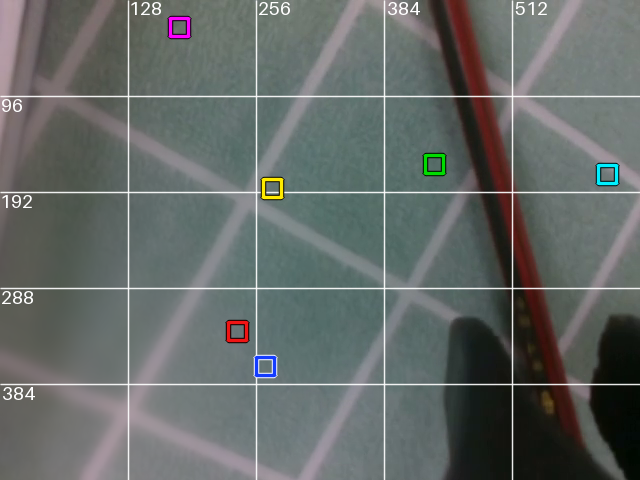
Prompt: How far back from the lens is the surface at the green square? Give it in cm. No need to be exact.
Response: 13 cm

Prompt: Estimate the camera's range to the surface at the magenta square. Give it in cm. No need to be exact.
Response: 11 cm

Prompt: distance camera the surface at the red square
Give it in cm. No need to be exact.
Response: 12 cm

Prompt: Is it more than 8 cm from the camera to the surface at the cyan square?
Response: Yes

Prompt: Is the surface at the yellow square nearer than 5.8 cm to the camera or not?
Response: No

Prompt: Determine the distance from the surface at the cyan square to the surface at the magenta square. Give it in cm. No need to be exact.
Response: 10 cm

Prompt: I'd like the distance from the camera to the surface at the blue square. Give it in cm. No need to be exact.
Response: 12 cm

